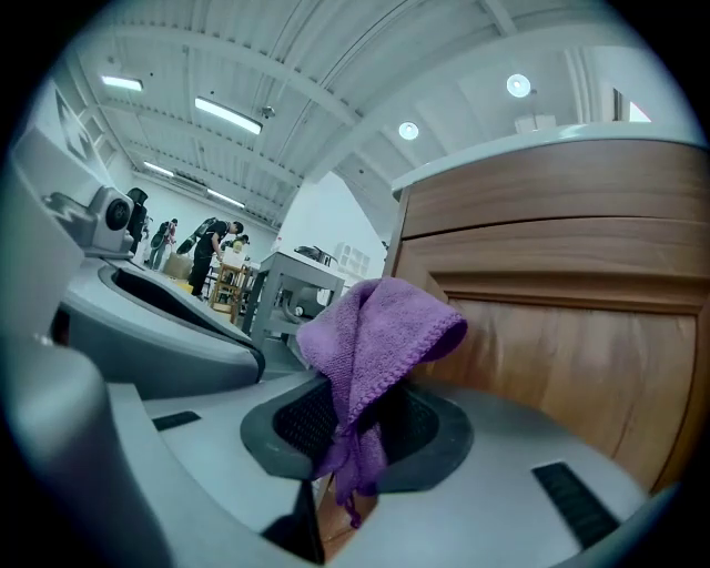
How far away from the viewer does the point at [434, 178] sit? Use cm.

~14 cm

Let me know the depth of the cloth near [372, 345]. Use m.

~0.09 m

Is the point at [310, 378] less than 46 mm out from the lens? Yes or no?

No

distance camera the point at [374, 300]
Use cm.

~11 cm

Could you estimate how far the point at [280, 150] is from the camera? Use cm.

~238 cm

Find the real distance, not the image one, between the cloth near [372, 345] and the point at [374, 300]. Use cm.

~3 cm

